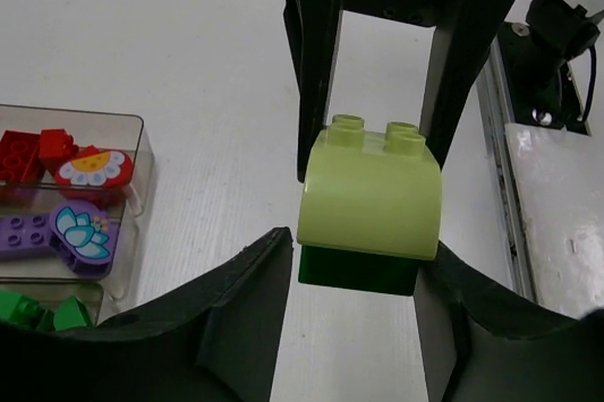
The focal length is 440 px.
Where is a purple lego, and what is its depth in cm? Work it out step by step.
Location: (25, 233)
Opposite edges: (23, 215), (26, 257)
Apparent size = sqrt((26 - 23)^2 + (257 - 215)^2) = 42 px
Actual size ≈ 3.6 cm
Distance from the camera = focal length * actual size / apparent size = 440 * 3.6 / 42 = 37.7 cm
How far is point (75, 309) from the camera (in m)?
0.345
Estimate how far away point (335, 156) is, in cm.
10.9
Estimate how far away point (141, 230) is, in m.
0.420
